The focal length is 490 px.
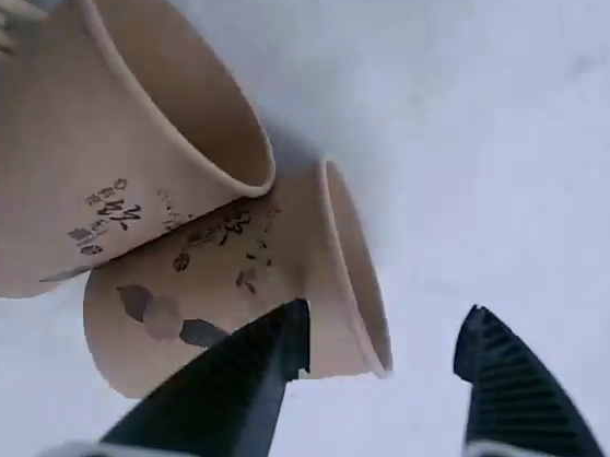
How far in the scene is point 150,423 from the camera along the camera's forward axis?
0.085 metres

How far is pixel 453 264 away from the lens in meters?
0.214

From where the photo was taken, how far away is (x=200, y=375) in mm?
100

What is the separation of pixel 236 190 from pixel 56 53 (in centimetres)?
5.2

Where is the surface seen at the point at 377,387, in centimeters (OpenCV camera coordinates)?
(3.6, 7.8, 24.1)

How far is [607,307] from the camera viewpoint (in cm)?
22.6

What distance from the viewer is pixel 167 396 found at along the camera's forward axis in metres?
0.093

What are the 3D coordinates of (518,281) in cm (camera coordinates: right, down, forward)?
(9.7, 2.4, 21.9)

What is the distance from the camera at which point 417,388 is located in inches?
9.48

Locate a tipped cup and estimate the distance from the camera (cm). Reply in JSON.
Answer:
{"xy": [244, 285], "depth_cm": 14.1}

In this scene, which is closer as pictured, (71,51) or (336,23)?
(71,51)

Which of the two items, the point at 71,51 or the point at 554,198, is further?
the point at 554,198

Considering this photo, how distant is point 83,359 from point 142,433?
16.1 centimetres

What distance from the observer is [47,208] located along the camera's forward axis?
0.425ft

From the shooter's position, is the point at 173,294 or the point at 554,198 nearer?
the point at 173,294

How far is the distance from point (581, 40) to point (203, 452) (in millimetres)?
189

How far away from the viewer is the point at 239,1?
6.71 inches

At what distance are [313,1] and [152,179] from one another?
9.1 cm
